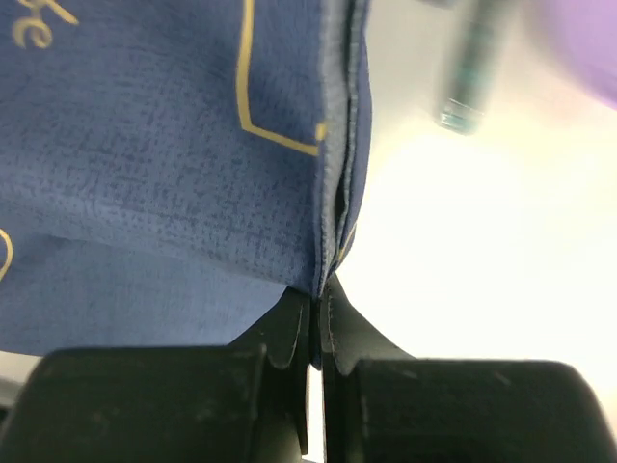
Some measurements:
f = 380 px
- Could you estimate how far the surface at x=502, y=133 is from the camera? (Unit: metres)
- The surface at x=502, y=133 appears at a camera distance of 0.214 metres.
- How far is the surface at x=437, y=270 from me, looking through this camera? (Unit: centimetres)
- Along the camera's viewing axis, the surface at x=437, y=270 is 25.8 centimetres out.
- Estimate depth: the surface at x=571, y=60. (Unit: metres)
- Looking through the camera, the surface at x=571, y=60 is about 0.195 metres away.
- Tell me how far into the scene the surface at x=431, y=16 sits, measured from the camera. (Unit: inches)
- The surface at x=431, y=16 lies at roughly 7.3 inches from the camera.
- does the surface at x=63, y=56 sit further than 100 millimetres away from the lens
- Yes
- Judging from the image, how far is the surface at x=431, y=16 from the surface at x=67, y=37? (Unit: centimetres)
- A string stretched from the surface at x=431, y=16 to the surface at x=67, y=37 would measure 17.9 centimetres.
